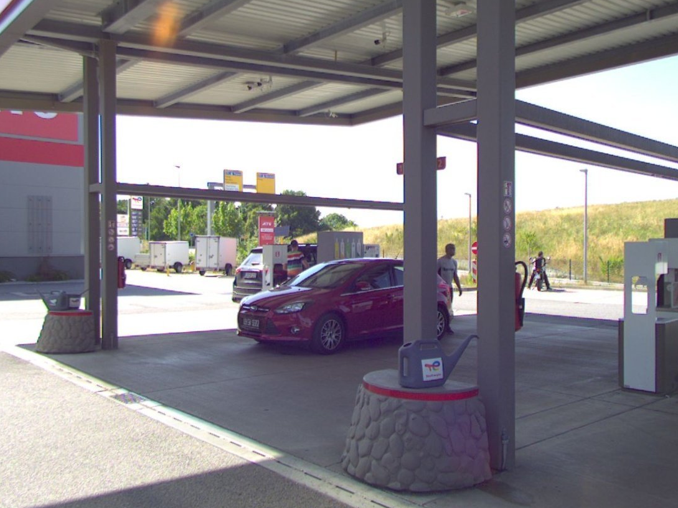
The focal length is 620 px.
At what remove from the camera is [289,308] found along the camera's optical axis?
9.20 meters

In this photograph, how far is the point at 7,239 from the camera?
26556 millimetres

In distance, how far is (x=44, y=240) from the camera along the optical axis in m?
27.6

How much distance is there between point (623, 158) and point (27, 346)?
894 centimetres

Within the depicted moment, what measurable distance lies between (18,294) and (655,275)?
2009 cm

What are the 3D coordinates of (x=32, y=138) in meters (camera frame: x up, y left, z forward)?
(4.98, 13.79, 27.25)

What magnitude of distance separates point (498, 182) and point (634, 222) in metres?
56.7

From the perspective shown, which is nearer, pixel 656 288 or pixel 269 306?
pixel 656 288

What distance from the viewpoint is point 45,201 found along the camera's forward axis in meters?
27.6

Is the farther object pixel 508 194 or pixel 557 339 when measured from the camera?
pixel 557 339

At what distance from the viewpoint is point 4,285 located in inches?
996

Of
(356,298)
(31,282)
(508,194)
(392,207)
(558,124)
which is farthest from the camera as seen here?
(31,282)

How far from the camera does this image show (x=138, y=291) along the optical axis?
2367 cm

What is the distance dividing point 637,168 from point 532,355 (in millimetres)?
3200

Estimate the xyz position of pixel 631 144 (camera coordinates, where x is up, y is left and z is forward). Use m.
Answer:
(1.00, -2.78, 6.01)

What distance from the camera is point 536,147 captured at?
6.04 metres

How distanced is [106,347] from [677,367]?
7.75 m

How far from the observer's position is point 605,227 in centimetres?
5554

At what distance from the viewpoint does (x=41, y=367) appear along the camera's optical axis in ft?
26.0

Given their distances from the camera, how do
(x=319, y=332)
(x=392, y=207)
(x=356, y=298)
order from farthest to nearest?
(x=392, y=207) > (x=356, y=298) > (x=319, y=332)

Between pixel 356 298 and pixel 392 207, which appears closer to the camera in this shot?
pixel 356 298

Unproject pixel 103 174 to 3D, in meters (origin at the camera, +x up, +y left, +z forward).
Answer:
(1.20, 3.70, 9.53)

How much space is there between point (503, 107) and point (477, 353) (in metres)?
6.08
